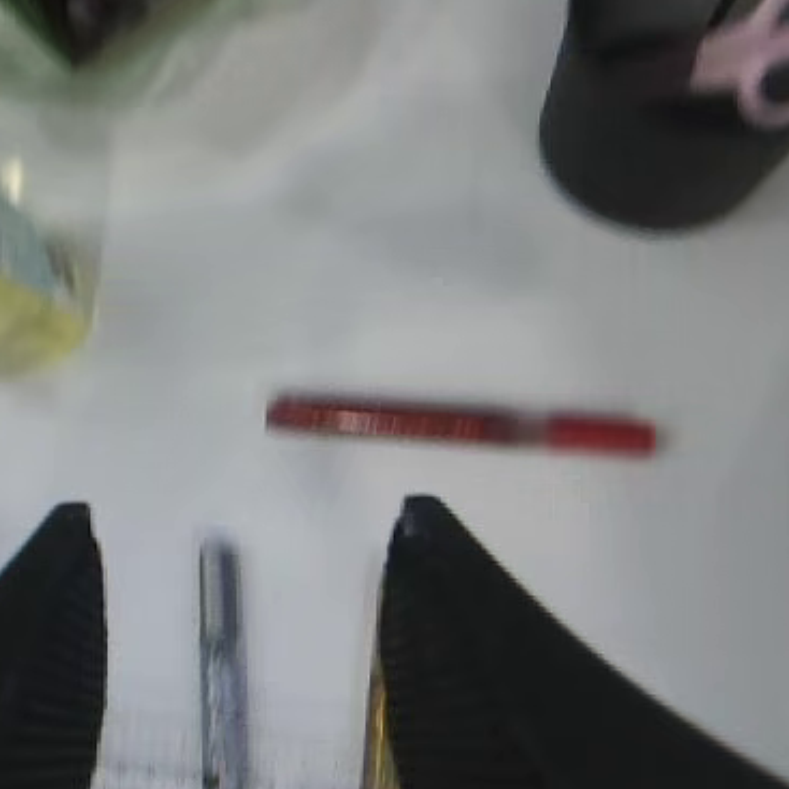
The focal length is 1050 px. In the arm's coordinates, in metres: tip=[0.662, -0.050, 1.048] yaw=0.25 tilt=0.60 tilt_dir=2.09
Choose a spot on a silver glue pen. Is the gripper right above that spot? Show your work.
Silver glue pen: pixel (220, 693)
Spot straight below the gripper: (351, 483)
Error right in the picture ≈ -0.044 m
Error up in the picture ≈ -0.068 m
Picture right, in the arm's axes = (cos(yaw), sin(yaw)) = (cos(0.25), sin(0.25)) = (0.969, 0.247)
Picture up, in the arm's axes = (-sin(yaw), cos(yaw)) = (-0.247, 0.969)
Move = error right × picture right + error up × picture up = -0.044 × (0.969, 0.247) + (-0.068) × (-0.247, 0.969) = (-0.026, -0.077) m
Goal = tip + move = (0.662, -0.050) + (-0.026, -0.077) = (0.636, -0.127) m
Distance to move = √((-0.026)² + (-0.077)²) = 0.081 m
Lined up (within 0.02 m)? 0.081 ≥ 0.02, so no
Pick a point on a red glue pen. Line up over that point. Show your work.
Red glue pen: pixel (458, 424)
Spot straight below the gripper: (351, 483)
Error right in the picture ≈ 0.038 m
Error up in the picture ≈ 0.020 m
Picture right, in the arm's axes = (cos(yaw), sin(yaw)) = (cos(0.25), sin(0.25)) = (0.969, 0.247)
Picture up, in the arm's axes = (-sin(yaw), cos(yaw)) = (-0.247, 0.969)
Move = error right × picture right + error up × picture up = 0.038 × (0.969, 0.247) + 0.020 × (-0.247, 0.969) = (0.032, 0.029) m
Goal = tip + move = (0.662, -0.050) + (0.032, 0.029) = (0.694, -0.021) m
Distance to move = √(0.032² + 0.029²) = 0.043 m
Lined up before the move (within 0.02 m)? 0.043 ≥ 0.02, so no
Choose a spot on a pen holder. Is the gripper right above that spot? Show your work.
Pen holder: pixel (699, 63)
Spot straight below the gripper: (351, 483)
Error right in the picture ≈ 0.111 m
Error up in the picture ≈ 0.128 m
Picture right, in the arm's axes = (cos(yaw), sin(yaw)) = (cos(0.25), sin(0.25)) = (0.969, 0.247)
Picture up, in the arm's axes = (-sin(yaw), cos(yaw)) = (-0.247, 0.969)
Move = error right × picture right + error up × picture up = 0.111 × (0.969, 0.247) + 0.128 × (-0.247, 0.969) = (0.076, 0.151) m
Goal = tip + move = (0.662, -0.050) + (0.076, 0.151) = (0.738, 0.101) m
Distance to move = √(0.076² + 0.151²) = 0.169 m
Lined up (within 0.02 m)? 0.169 ≥ 0.02, so no
